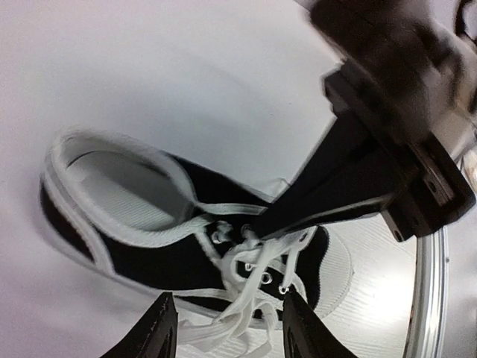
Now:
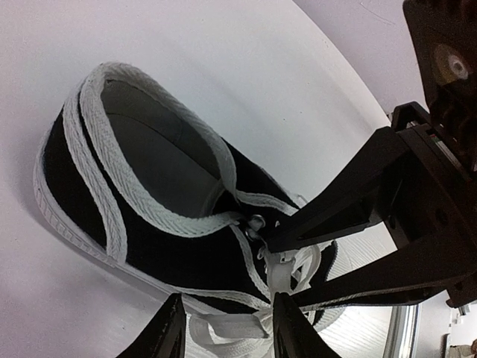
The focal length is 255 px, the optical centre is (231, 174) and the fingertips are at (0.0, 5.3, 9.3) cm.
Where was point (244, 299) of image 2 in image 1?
[223, 295]
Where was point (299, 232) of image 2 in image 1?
[270, 229]
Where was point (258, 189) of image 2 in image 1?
[217, 199]
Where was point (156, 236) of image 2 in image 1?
[130, 250]
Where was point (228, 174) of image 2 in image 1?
[187, 190]
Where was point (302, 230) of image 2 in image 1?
[272, 228]
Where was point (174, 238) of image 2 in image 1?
[145, 249]
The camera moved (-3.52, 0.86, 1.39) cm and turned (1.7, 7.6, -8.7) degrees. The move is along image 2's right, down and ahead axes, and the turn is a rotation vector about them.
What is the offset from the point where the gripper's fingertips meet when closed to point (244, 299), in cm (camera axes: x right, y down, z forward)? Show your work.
In image 1: (223, 295)
Lens distortion: large, but it has little effect on this depth
Without the rotation = (223, 295) rotated by (-1.7, -7.6, 8.7) degrees = (169, 301)
Disparity in x = 169 - 244 = -75 px
Pixels from centre = 169 - 231 = -62 px
Depth = (focal length * move right - pixels from centre * move ahead) / disparity = (255 * (-3.52) - (-62) * 1.39) / (-75) = (-897.6 - (-86.18)) / (-75) = -811.42 / (-75) = 10.8 cm
Right of the camera ≈ 0.6 cm
Down from the camera ≈ 5.7 cm
Offset = (right, down, depth) - fingertips = (0.6, 5.7, 10.8) - (0.0, 5.3, 9.3) = (0.6, 0.4, 1.5) cm
If I closed now, would that point be between the fingertips? maybe
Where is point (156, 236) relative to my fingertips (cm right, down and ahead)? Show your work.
In image 1: (130, 250)
Lens distortion: too large to triangulate
Estimated depth ≈ 9.2 cm
Right of the camera = (x - centre x) * depth / focal length = (156 - 231) * 9.2 / 255 = -2.7 cm
Down from the camera = (y - centre y) * depth / focal length = (236 - 174) * 9.2 / 255 = 2.2 cm
Offset = (right, down, depth) - fingertips = (-2.7, 2.2, 9.2) - (0.0, 5.3, 9.3) = (-2.7, -3.1, -0.1) cm
If I closed now, would that point be between the fingertips? no
